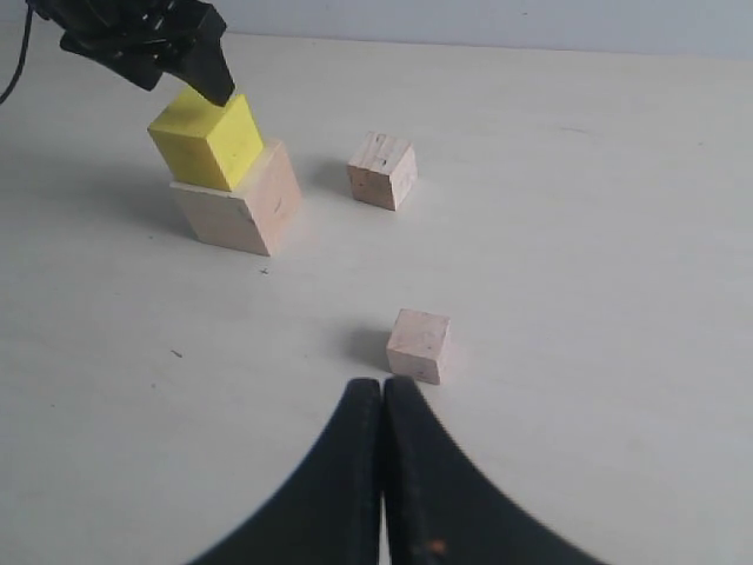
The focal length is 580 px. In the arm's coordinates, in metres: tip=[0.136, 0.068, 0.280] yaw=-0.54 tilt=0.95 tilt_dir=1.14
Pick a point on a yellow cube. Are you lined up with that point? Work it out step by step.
Yellow cube: pixel (210, 144)
Where the gripper would land, going straight down: below the image
Offset right in the image ≈ -0.162 m
Offset up in the image ≈ 0.295 m
Image right, in the arm's axes = (cos(yaw), sin(yaw)) = (cos(-0.54), sin(-0.54)) = (0.858, -0.514)
Image up, in the arm's axes = (-sin(yaw), cos(yaw)) = (0.514, 0.858)
Move = offset right × image right + offset up × image up = -0.162 × (0.858, -0.514) + 0.295 × (0.514, 0.858) = (0.013, 0.336) m
Target = tip + move = (0.136, 0.068) + (0.013, 0.336) = (0.149, 0.404) m
Length of the move = √(0.013² + 0.336²) = 0.336 m
Lined up (within 0.02 m)? 0.336 ≥ 0.02, so no
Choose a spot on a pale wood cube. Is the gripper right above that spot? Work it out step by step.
Pale wood cube: pixel (382, 171)
Where the gripper would land, going straight down: below the image
Offset right in the image ≈ -0.033 m
Offset up in the image ≈ 0.327 m
Image right, in the arm's axes = (cos(yaw), sin(yaw)) = (cos(-0.54), sin(-0.54)) = (0.858, -0.514)
Image up, in the arm's axes = (-sin(yaw), cos(yaw)) = (0.514, 0.858)
Move = offset right × image right + offset up × image up = -0.033 × (0.858, -0.514) + 0.327 × (0.514, 0.858) = (0.140, 0.298) m
Target = tip + move = (0.136, 0.068) + (0.140, 0.298) = (0.276, 0.366) m
Length of the move = √(0.140² + 0.298²) = 0.329 m
Lined up (within 0.02 m)? 0.329 ≥ 0.02, so no
